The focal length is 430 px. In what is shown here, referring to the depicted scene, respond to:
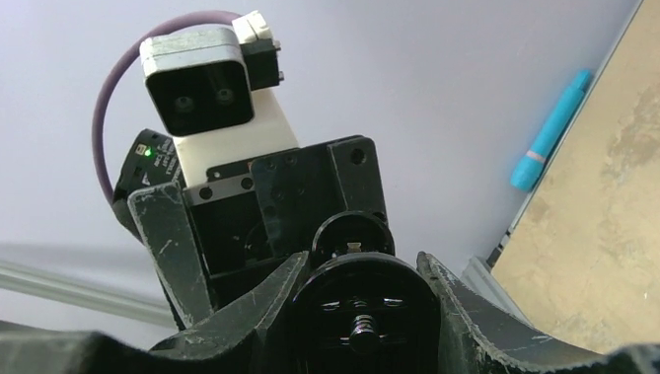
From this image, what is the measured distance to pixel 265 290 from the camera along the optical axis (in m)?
0.106

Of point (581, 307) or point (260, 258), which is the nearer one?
point (260, 258)

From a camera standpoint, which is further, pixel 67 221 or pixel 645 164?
pixel 67 221

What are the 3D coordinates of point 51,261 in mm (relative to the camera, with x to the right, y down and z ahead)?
(-476, 128, 770)

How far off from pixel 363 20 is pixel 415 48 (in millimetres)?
96

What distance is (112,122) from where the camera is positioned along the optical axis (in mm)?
699

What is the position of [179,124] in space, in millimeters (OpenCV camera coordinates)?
(-70, -29, 210)

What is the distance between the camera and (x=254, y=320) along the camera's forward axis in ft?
0.287

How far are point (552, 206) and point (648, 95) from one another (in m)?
0.213

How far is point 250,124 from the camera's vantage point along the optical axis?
0.221 meters

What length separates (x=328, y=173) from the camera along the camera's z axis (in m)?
0.213

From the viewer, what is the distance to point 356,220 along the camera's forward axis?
0.476 feet

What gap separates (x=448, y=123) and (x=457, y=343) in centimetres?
70.8

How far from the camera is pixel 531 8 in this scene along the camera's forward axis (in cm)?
69.5

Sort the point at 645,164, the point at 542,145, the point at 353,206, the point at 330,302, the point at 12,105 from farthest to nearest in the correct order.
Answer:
the point at 542,145 → the point at 12,105 → the point at 645,164 → the point at 353,206 → the point at 330,302

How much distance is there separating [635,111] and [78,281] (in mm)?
946

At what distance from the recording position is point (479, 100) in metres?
0.740

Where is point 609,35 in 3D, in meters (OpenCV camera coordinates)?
(0.489, -0.267, 0.718)

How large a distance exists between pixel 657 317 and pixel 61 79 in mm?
859

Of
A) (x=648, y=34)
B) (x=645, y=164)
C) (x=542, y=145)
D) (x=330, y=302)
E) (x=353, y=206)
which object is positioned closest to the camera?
(x=330, y=302)

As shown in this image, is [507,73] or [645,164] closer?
[645,164]

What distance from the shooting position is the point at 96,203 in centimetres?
74.2

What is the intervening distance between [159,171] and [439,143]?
1.898 feet
